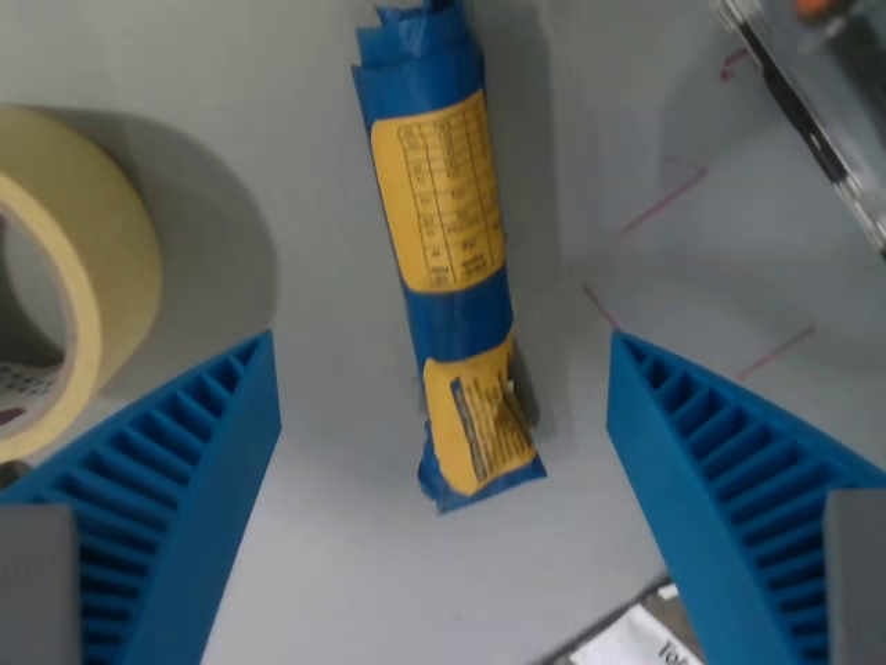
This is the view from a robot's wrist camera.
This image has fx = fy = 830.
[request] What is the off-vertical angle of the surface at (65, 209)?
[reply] 1°
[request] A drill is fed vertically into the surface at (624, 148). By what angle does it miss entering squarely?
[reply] 0°
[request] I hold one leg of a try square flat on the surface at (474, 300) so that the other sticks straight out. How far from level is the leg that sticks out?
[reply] 69°
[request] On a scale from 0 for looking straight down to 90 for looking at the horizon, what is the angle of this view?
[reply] 23°
